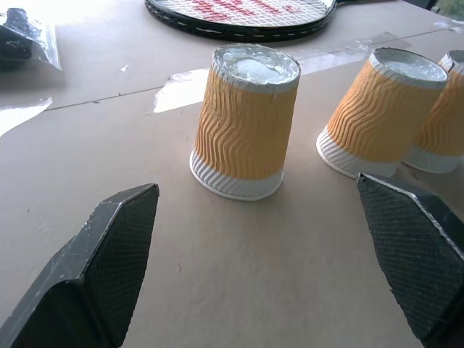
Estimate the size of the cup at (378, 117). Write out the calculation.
Physical span ≈ 9.8 cm
Endpoints: (345, 174), (415, 54)
Span in the image = √((415 − 345)² + (174 − 54)²) = 139 px
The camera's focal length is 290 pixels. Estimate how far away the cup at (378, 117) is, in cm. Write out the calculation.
Depth = focal length × physical span ÷ span in the image = 290 × 9.8 ÷ 139 = 20.4 cm
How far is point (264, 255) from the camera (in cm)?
16.3
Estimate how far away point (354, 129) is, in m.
0.215
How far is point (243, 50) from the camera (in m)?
0.176
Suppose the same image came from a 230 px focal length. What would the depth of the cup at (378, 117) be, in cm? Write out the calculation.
Depth = focal length × physical span ÷ span in the image = 230 × 9.8 ÷ 139 = 16.2 cm
